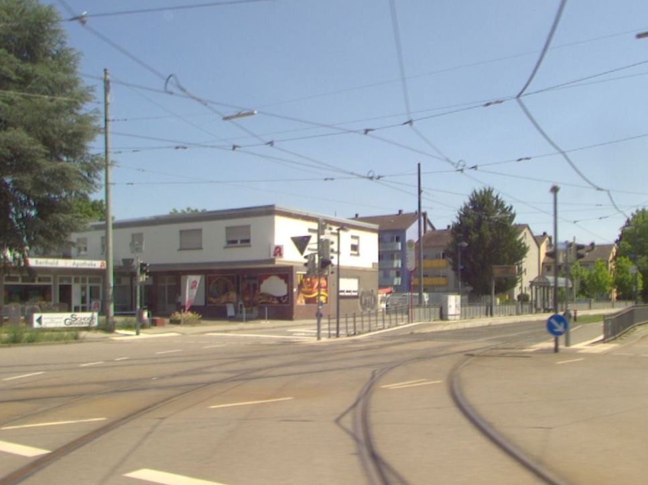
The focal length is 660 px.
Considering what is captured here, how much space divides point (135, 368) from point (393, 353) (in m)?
7.65

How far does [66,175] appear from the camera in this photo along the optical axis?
3592cm

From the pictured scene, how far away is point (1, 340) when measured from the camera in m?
24.4

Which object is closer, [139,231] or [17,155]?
[17,155]

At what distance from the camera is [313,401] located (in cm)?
966

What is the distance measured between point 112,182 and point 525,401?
82.1ft

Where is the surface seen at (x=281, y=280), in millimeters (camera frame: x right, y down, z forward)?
(-2762, 2434, 43337)

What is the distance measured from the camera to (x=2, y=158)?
3048 cm

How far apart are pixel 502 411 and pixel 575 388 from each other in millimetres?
3065

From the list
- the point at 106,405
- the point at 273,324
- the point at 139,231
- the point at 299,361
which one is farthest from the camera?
the point at 139,231

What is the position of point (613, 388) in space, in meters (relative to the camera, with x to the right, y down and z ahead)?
(5.02, 2.43, 11.17)

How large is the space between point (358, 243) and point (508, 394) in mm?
40111

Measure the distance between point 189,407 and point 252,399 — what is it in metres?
1.11

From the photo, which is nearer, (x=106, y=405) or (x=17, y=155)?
(x=106, y=405)

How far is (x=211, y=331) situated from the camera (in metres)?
32.6

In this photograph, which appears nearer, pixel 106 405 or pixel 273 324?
pixel 106 405

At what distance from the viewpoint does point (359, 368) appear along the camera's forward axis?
1448 centimetres

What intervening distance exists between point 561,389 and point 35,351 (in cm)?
1564

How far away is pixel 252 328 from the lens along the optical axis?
118 ft

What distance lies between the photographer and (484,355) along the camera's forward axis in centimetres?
1830

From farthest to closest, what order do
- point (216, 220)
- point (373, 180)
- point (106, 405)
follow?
1. point (216, 220)
2. point (373, 180)
3. point (106, 405)

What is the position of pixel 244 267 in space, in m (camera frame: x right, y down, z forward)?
(-5.23, 1.63, 43.63)

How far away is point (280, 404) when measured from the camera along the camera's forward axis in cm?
929
